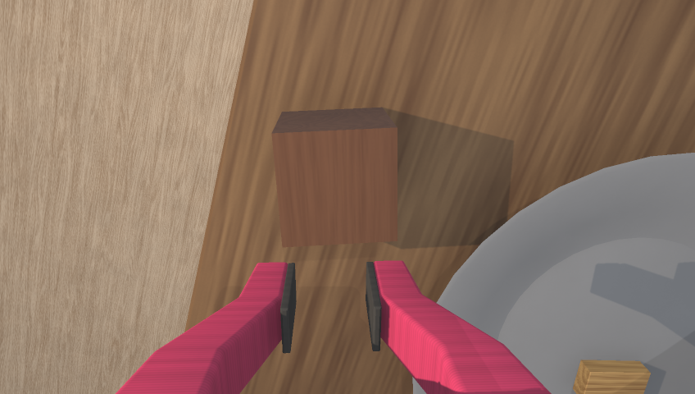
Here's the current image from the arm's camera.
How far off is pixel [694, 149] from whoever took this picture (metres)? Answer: roughly 0.234 meters
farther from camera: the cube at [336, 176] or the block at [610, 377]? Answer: the block
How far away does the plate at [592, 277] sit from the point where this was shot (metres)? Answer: roughly 0.252 meters
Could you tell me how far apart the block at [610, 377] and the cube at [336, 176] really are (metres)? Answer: roughly 0.205 meters
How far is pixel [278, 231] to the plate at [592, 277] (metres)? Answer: roughly 0.171 meters
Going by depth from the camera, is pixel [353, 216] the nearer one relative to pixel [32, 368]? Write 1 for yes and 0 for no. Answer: 1
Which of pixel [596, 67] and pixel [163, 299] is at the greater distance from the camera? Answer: pixel [163, 299]
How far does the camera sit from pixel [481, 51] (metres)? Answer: roughly 0.212 meters
